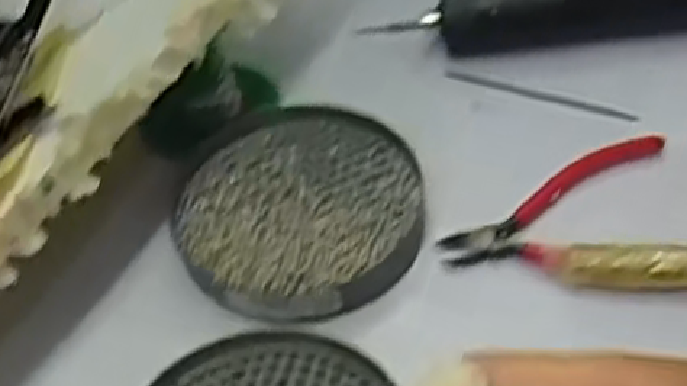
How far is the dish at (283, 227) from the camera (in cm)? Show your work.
Opposite edges: (172, 216), (425, 216)
Real size ~ 11.6 cm
Size in the image = 425 - 172 = 253 px
Focal length ~ 1080 px
Depth = focal length * real size / size in the image = 1080 * 11.6 / 253 = 49.5 cm
